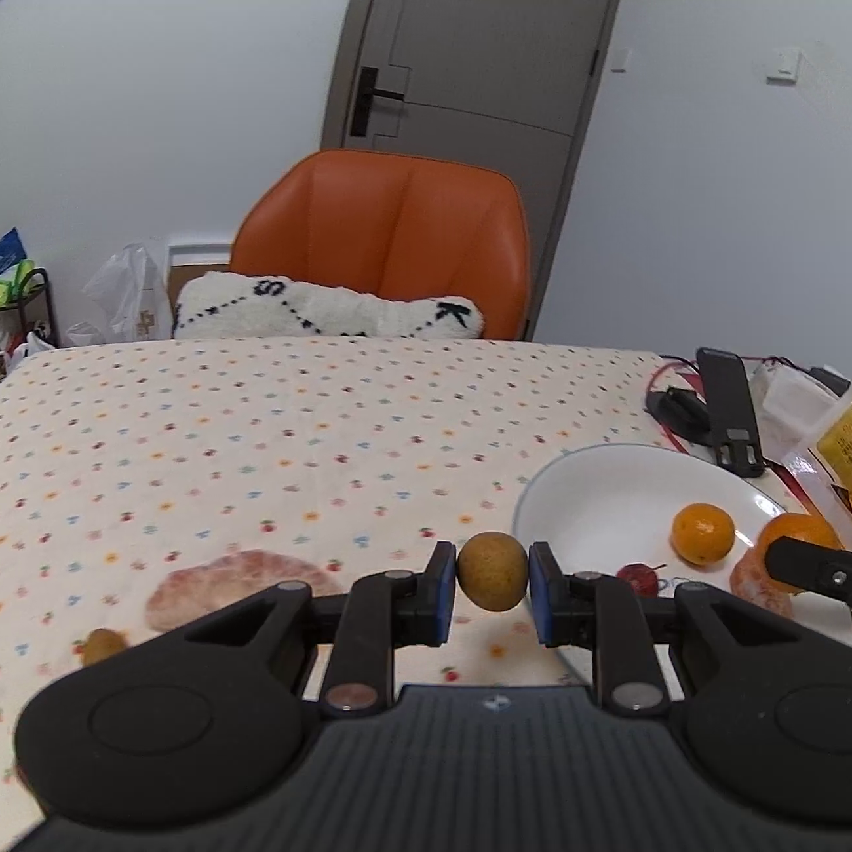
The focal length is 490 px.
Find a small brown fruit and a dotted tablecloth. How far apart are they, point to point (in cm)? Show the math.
Small brown fruit: pixel (492, 572), depth ≈ 14.2 cm
Dotted tablecloth: pixel (238, 433), depth ≈ 29.7 cm
Difference across the image ≈ 17.8 cm
Depth difference = 29.7 - 14.2 = 15.5 cm
Total distance = √(difference across the image² + depth difference²) = √(17.8² + 15.5²) = 23.6 cm
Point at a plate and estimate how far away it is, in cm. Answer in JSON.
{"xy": [592, 485], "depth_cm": 28.6}
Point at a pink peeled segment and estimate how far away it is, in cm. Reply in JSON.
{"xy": [238, 580], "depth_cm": 18.6}
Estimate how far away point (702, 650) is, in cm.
7.5
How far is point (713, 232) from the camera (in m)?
1.035
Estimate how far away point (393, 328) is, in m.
0.655
